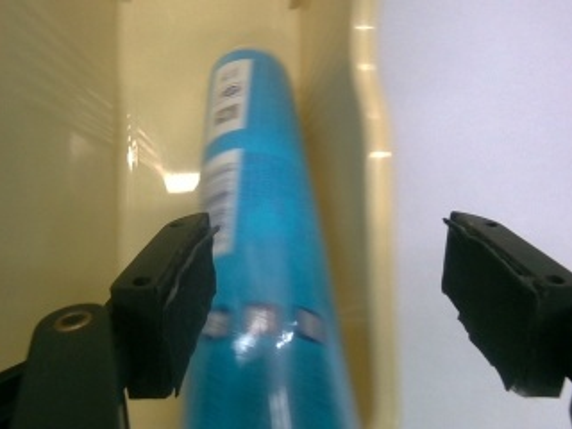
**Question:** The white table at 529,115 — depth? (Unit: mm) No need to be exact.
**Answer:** 329

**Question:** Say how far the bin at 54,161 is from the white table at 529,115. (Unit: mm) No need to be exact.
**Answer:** 360

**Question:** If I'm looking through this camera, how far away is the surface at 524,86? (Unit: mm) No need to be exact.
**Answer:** 329

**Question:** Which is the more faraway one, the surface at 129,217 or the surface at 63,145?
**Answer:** surface at 129,217

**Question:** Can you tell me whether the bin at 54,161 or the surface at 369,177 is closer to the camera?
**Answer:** surface at 369,177

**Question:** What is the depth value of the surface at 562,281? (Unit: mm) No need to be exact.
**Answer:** 70

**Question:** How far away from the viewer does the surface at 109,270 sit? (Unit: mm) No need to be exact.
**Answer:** 271

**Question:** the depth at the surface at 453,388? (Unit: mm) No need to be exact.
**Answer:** 320

